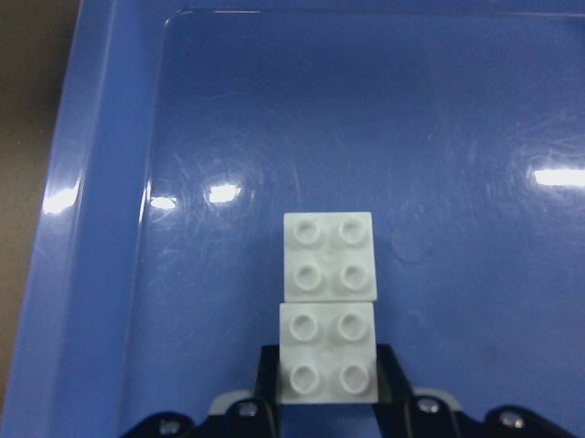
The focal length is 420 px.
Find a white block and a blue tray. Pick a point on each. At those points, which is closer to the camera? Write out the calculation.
White block: at (327, 338), depth: about 13.8 cm
Blue tray: at (431, 116), depth: about 18.6 cm
Depths: 13.8 < 18.6
Closer to the camera: white block
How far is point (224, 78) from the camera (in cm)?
19.2
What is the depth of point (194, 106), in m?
0.19
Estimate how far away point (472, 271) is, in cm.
16.6
